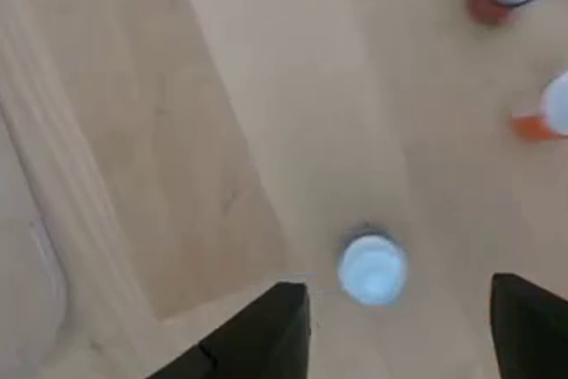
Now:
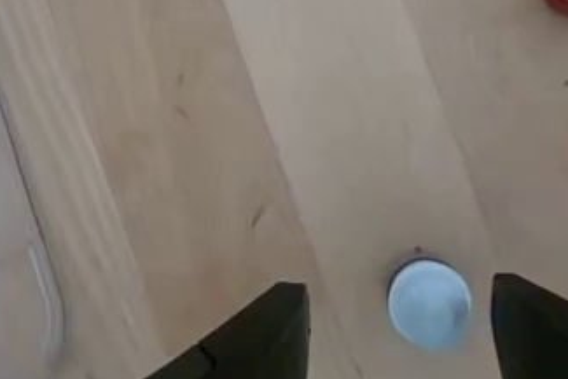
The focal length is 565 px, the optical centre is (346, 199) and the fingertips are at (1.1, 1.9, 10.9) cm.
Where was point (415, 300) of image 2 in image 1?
[365, 268]
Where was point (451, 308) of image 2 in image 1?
[391, 272]
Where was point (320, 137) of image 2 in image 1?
[283, 130]
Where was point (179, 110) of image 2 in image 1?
[158, 109]
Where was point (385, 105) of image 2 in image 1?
[337, 102]
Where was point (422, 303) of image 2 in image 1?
[371, 269]
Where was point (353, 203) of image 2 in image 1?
[312, 185]
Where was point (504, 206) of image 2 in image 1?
[437, 185]
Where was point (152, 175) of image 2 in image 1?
[138, 165]
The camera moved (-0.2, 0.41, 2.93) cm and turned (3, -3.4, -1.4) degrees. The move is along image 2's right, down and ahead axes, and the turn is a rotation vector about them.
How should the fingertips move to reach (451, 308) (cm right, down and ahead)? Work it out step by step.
Match in image 1: (391, 272)
Lens distortion: small
Corrected for the turn = (391, 272) rotated by (-3, 3.4, 1.4) degrees = (423, 304)
Shift in x = 423 − 451 = -28 px
Pixels from centre = 423 − 346 = 77 px
Depth = (focal length × move right − pixels from centre × move ahead) / shift = (565 × (-0.2) − 77 × 2.93) / (-28) = (-113 − 225.61) / (-28) = -338.61 / (-28) = 12.1 cm
Right of the camera = (x − centre x) × depth / focal length = (451 − 346) × 12.1 / 565 = 2.2 cm
Down from the camera = (y − centre y) × depth / focal length = (308 − 199) × 12.1 / 565 = 2.3 cm
Offset = (right, down, depth) − fingertips = (2.2, 2.3, 12.1) − (1.1, 1.9, 10.9) = (1.1, 0.4, 1.2) cm
Would the fingertips close on that exact spot? maybe
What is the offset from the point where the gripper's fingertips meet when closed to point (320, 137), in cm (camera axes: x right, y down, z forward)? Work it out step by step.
Match in image 1: (283, 130)
Lens distortion: small
Corrected for the turn = (283, 130) rotated by (-3, 3.4, 1.4) degrees = (318, 159)
Shift in y = 159 − 137 = 22 px
Pixels from centre = 159 − 199 = -40 px
Depth = (focal length × move down − pixels from centre × move ahead) / shift = (565 × 0.41 − (-40) × 2.93) / 22 = (231.65 − (-117.2)) / 22 = 348.85 / 22 = 15.9 cm
Right of the camera = (x − centre x) × depth / focal length = (320 − 346) × 15.9 / 565 = -0.7 cm
Down from the camera = (y − centre y) × depth / focal length = (137 − 199) × 15.9 / 565 = -1.7 cm
Offset = (right, down, depth) − fingertips = (-0.7, -1.7, 15.9) − (1.1, 1.9, 10.9) = (-1.8, -3.6, 5.0) cm
Would the fingertips close on that exact spot? no
